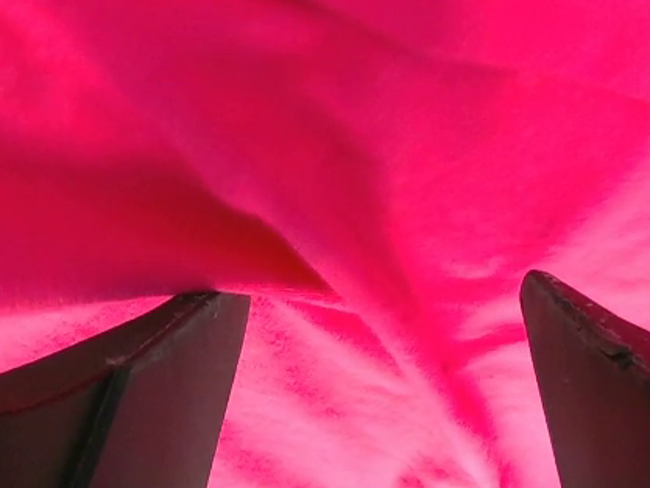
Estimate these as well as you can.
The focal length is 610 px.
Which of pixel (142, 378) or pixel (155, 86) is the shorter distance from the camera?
Pixel (142, 378) is in front.
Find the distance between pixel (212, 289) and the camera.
Around 13.3 cm.
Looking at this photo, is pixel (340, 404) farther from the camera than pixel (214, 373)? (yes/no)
yes
